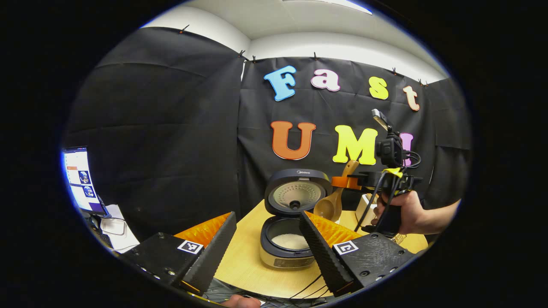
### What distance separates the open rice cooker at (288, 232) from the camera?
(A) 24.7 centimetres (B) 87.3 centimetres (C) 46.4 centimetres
(C)

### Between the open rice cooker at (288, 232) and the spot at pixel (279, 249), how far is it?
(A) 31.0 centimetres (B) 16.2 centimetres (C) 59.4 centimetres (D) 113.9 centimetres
(B)

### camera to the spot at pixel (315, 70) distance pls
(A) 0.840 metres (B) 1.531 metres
(A)

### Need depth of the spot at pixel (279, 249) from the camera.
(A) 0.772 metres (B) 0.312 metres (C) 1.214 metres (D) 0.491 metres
(B)

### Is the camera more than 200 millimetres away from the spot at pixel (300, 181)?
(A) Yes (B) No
(A)

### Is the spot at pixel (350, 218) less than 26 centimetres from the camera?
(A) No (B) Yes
(A)

